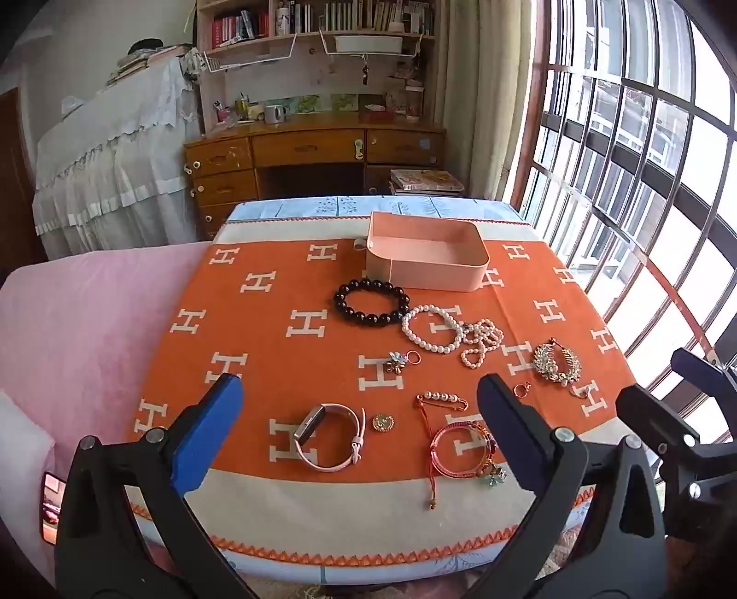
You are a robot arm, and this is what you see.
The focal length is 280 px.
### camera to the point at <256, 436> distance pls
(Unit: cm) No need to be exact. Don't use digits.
twenty-six centimetres

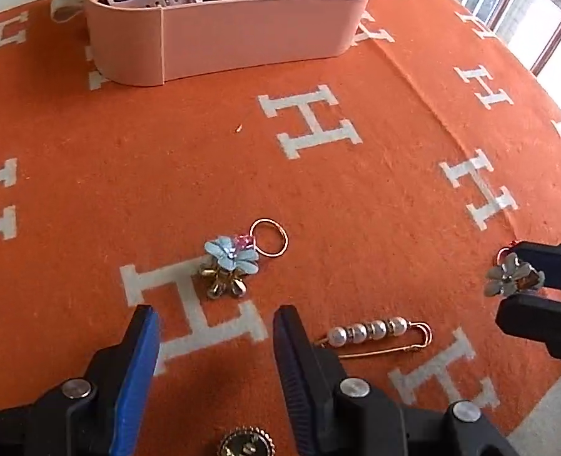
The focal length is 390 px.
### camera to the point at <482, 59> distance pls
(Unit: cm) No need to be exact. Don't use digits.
twenty-nine centimetres

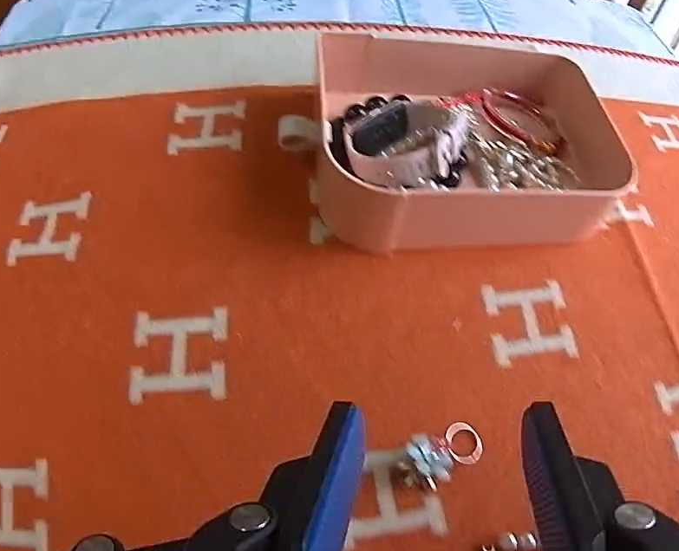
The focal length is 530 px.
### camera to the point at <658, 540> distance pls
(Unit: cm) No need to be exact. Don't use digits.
six centimetres

